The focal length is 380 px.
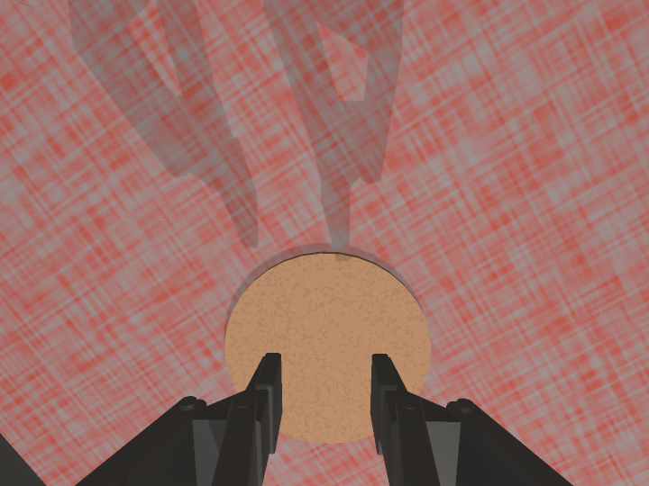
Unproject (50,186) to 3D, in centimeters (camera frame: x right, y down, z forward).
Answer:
(-12.5, -2.6, 17.6)

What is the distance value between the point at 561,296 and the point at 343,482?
0.144 m

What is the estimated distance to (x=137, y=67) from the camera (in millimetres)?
165

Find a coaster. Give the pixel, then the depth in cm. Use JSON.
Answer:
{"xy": [327, 340], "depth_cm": 18.3}

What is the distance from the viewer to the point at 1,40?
16.4 centimetres

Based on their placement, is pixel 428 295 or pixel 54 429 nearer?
pixel 428 295

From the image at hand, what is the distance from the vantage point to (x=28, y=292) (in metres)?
0.187

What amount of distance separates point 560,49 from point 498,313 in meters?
0.116

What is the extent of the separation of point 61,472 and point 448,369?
0.697 feet

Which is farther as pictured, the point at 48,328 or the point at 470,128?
the point at 48,328

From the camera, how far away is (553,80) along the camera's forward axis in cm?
16.0

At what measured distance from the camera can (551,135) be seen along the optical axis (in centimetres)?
16.5

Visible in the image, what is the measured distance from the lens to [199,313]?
186mm

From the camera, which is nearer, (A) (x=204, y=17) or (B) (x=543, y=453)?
(A) (x=204, y=17)

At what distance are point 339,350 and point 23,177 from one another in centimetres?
16.6

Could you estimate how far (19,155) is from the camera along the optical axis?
0.174 meters

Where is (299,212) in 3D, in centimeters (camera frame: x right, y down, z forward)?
(-1.1, -1.4, 17.5)

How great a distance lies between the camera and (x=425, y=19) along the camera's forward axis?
15.7cm
